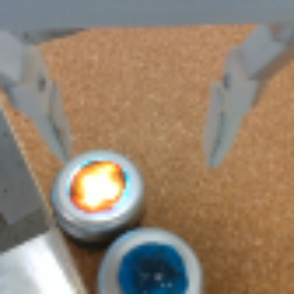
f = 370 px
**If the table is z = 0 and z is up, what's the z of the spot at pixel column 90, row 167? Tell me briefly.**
It's 4.2 cm up.

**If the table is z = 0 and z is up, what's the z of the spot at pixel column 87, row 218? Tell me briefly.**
Its height is 3.6 cm.

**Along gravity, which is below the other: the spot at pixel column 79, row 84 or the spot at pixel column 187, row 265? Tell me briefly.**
It's the spot at pixel column 79, row 84.

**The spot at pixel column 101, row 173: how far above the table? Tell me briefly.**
Its height is 4.3 cm.

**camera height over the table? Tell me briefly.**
It's 27.5 cm up.

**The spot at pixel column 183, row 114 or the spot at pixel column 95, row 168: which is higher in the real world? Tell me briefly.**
The spot at pixel column 95, row 168 is higher.

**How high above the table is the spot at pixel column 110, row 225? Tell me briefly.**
Its height is 3.3 cm.

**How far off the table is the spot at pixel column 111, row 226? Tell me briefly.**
It's 3.3 cm up.

